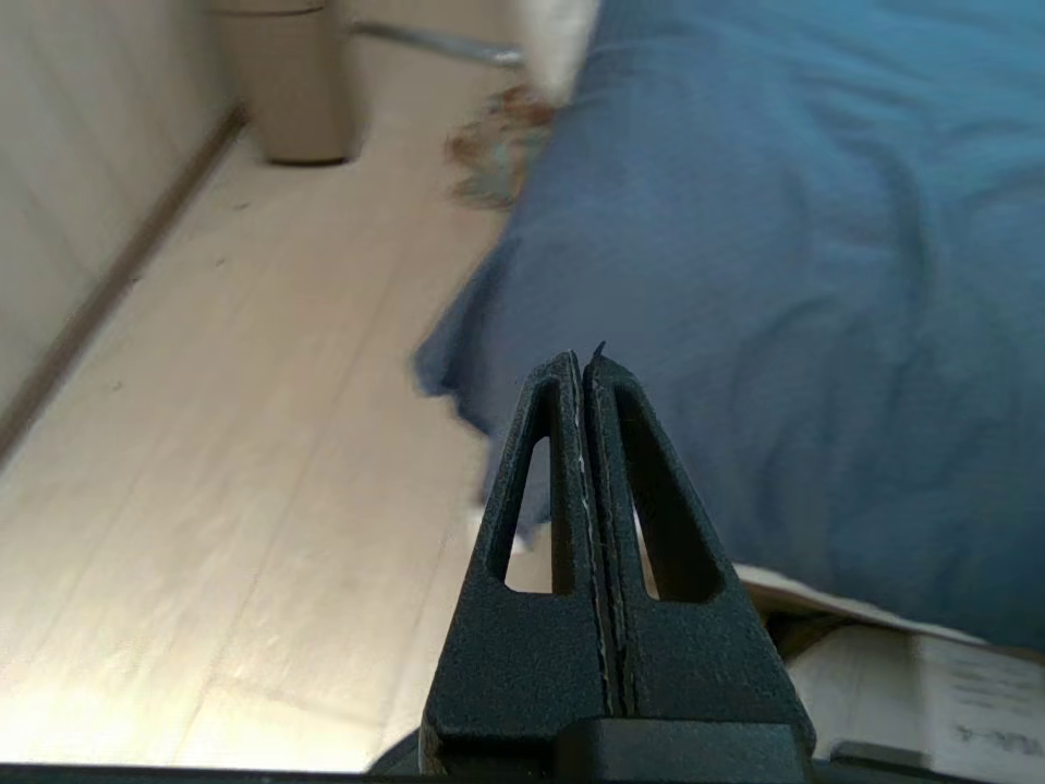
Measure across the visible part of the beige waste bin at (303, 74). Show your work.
True size: about 15.3 cm
Edges: (239, 90), (352, 63)
Size in the image = sqrt((352 - 239)^2 + (90 - 63)^2) = 116 px
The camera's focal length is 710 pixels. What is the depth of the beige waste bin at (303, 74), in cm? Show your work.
Distance = focal length * true size / size in the image = 710 * 15.3 / 116 = 93.6 cm
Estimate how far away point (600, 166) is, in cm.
35.8
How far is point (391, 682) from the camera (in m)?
0.717
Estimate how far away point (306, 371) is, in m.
0.858
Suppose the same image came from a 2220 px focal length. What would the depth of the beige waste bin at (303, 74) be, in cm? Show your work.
Distance = focal length * true size / size in the image = 2220 * 15.3 / 116 = 292.8 cm
